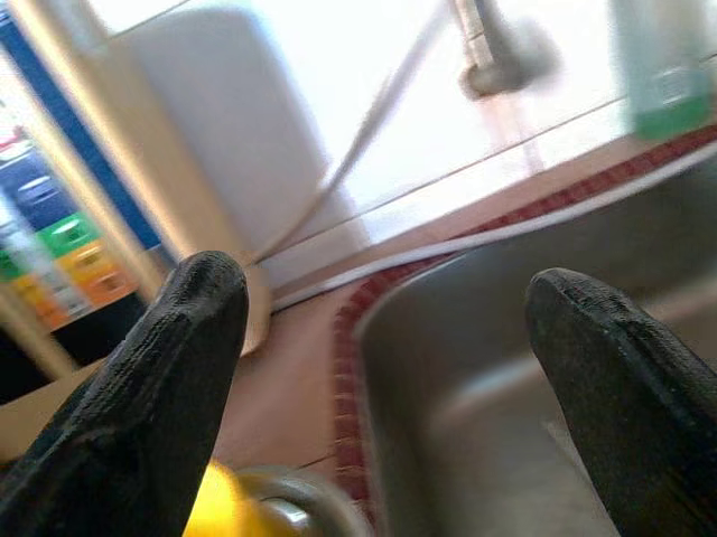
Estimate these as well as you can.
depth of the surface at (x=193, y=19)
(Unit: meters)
It's about 0.403 meters away.
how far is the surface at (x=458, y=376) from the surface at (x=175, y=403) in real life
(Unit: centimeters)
~38.9 centimeters
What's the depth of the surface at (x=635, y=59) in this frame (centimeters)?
About 39.5 centimeters.
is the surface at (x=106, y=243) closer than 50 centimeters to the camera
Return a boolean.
true
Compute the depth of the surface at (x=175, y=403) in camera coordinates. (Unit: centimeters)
Its depth is about 6.4 centimeters.
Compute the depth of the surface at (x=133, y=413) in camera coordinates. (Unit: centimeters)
The depth is 5.7 centimeters.
